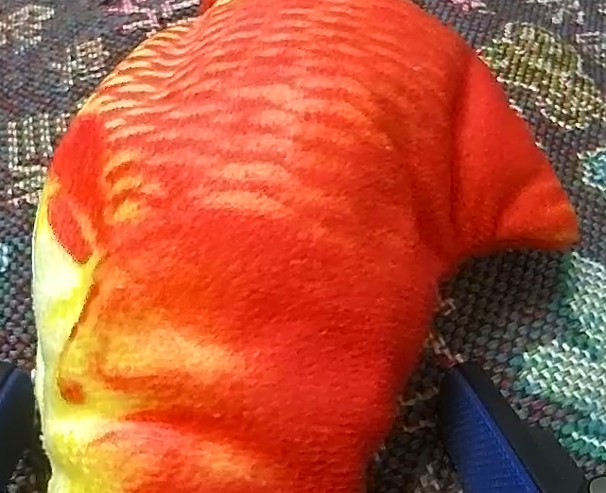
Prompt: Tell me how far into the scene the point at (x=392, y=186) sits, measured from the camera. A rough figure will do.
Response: 9 cm from the camera.

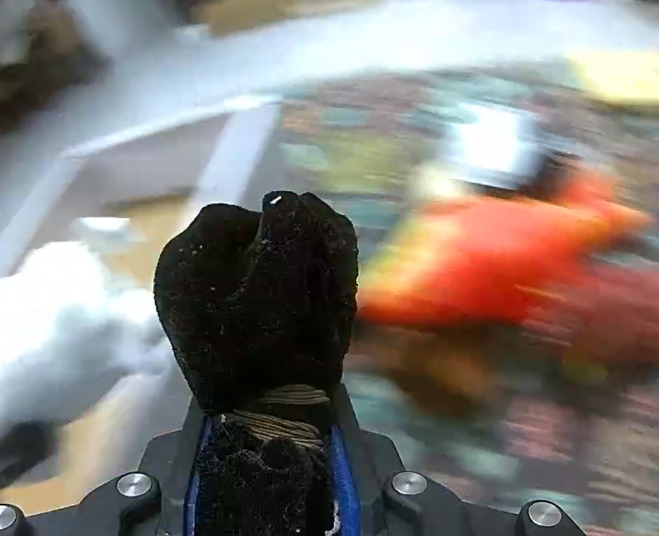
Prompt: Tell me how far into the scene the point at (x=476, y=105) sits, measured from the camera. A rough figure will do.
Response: 48 cm from the camera.

